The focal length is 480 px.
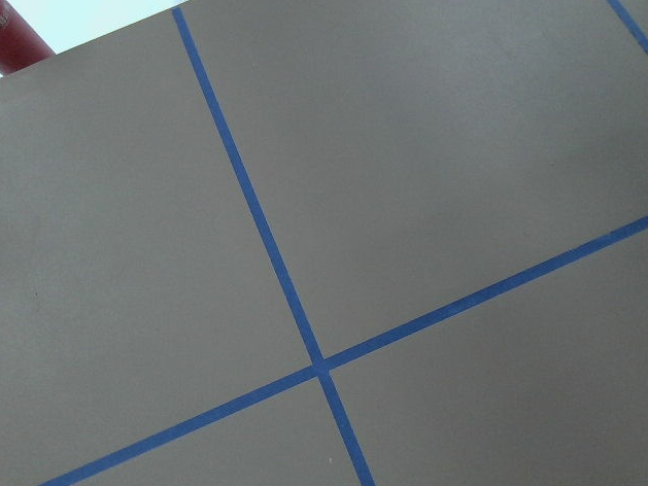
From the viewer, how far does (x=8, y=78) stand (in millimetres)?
493

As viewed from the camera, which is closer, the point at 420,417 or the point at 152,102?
the point at 420,417

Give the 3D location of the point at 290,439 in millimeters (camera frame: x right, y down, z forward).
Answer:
(-27, 154, 374)

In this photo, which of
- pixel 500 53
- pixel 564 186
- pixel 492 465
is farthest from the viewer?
pixel 500 53

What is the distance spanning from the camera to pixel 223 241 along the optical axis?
1.392 ft

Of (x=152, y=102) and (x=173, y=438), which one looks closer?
(x=173, y=438)

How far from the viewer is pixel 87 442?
0.385 m

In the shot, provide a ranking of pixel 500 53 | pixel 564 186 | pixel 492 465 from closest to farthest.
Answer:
pixel 492 465, pixel 564 186, pixel 500 53

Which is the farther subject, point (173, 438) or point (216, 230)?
point (216, 230)

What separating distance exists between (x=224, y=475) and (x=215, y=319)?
12.1cm

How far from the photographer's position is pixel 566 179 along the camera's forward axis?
1.364 feet

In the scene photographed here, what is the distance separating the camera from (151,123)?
0.463 metres

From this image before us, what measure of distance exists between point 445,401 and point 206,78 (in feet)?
1.207

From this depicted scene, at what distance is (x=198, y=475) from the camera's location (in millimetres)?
372

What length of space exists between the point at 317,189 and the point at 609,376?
0.279m

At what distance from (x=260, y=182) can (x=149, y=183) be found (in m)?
0.103

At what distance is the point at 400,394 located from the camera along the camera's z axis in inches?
14.85

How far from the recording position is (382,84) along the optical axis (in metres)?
0.456

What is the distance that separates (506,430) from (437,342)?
8.2 centimetres

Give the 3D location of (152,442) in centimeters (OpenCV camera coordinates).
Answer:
(-13.6, 15.9, 38.1)

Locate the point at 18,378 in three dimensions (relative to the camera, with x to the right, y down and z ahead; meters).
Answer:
(-0.259, 0.115, 0.405)

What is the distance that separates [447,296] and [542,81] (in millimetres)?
223

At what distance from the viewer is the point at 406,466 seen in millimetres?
362
